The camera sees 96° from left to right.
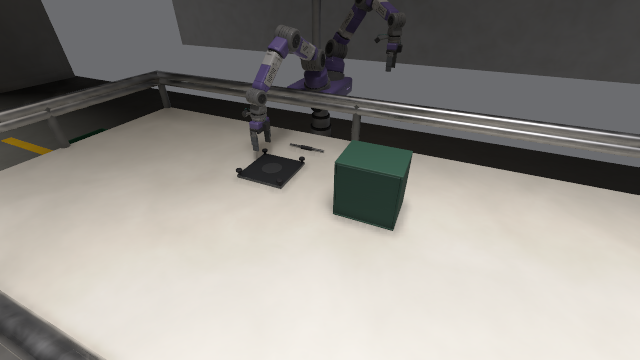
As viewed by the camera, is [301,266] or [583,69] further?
[583,69]

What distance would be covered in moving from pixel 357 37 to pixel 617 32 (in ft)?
15.501

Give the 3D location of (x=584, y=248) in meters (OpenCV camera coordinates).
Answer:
(0.835, 0.216, 0.910)

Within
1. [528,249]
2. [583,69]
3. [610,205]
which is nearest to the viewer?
[528,249]

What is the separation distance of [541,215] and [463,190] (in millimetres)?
267

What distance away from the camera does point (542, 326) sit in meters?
0.699

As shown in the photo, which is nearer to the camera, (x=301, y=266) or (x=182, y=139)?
(x=301, y=266)

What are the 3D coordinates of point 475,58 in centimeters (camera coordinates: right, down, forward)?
(327.2, -255.7, 606.9)

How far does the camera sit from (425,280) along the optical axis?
809mm

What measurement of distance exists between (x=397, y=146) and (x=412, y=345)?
8.791ft

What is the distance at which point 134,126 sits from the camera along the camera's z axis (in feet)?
5.629

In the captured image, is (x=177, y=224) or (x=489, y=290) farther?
(x=177, y=224)

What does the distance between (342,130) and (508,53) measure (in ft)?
15.171

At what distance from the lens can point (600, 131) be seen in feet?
3.534

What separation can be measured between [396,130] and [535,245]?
2728mm

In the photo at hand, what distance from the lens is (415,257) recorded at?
2.883ft

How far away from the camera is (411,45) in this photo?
6431 mm

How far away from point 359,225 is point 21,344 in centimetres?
81.8

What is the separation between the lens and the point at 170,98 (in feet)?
14.875

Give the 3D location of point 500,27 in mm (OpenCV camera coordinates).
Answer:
(3534, -2986, 5647)

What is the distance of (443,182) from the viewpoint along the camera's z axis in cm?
122.1

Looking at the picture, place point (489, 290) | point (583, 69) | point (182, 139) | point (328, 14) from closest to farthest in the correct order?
point (489, 290)
point (182, 139)
point (583, 69)
point (328, 14)

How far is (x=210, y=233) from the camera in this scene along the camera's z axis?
0.964m
